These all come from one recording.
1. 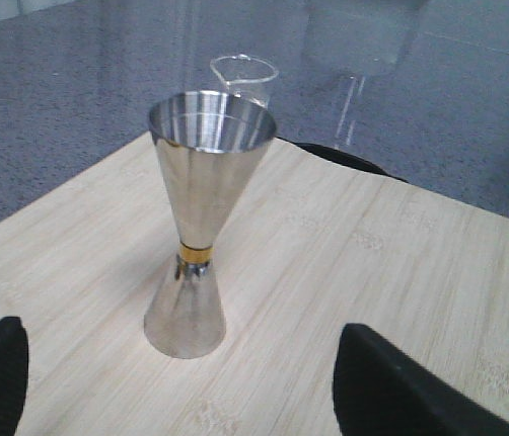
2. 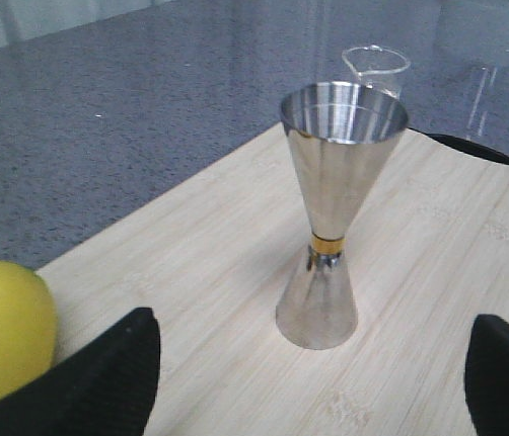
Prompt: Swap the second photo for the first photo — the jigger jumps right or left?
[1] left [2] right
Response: 1

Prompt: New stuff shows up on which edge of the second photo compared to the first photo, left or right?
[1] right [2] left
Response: 2

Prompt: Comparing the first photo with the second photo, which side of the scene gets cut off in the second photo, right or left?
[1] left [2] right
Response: 2

